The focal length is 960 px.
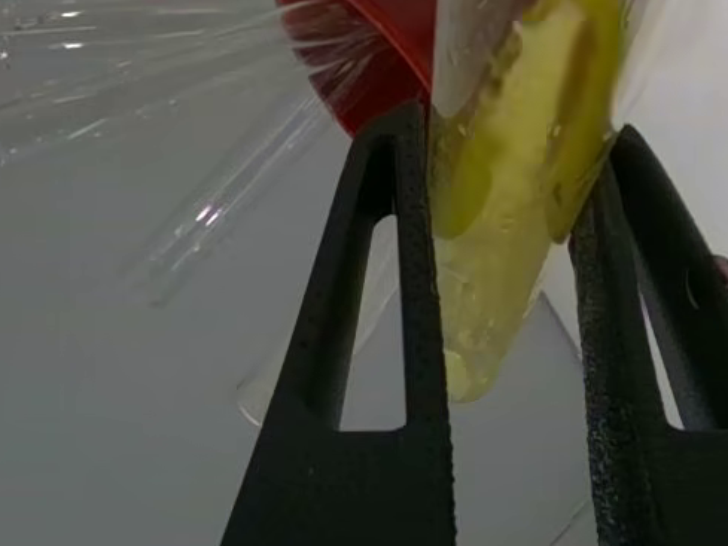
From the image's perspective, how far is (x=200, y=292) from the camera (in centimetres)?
45.7

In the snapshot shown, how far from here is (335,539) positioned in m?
0.077

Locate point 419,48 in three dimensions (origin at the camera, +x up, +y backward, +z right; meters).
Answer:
(0.053, -0.221, 0.013)

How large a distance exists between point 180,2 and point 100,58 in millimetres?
43

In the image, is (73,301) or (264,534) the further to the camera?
(73,301)

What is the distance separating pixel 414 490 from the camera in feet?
0.263

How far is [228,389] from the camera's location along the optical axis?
18.79 inches

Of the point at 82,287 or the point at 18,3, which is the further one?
the point at 82,287

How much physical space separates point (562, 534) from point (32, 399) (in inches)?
12.83

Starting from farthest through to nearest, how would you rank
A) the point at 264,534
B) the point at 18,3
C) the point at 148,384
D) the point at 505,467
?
the point at 505,467 > the point at 148,384 > the point at 18,3 > the point at 264,534

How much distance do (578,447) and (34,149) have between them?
1.167 feet

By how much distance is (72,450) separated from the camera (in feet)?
1.488

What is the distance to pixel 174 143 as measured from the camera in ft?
1.417

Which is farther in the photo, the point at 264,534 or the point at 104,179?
the point at 104,179

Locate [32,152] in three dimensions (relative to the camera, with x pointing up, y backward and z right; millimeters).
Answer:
(52, -409, -139)

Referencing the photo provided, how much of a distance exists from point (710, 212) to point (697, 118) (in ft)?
0.154

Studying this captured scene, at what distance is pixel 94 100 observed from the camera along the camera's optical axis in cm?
41.3

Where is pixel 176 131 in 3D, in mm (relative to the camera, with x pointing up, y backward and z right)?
(64, -431, -83)

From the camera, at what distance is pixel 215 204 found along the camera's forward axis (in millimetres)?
448

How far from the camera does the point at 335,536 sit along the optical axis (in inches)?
3.05

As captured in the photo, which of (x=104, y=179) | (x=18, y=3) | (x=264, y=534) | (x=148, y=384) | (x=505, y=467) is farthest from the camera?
(x=505, y=467)

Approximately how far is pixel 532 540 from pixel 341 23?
40.3 cm

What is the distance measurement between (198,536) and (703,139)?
315 mm
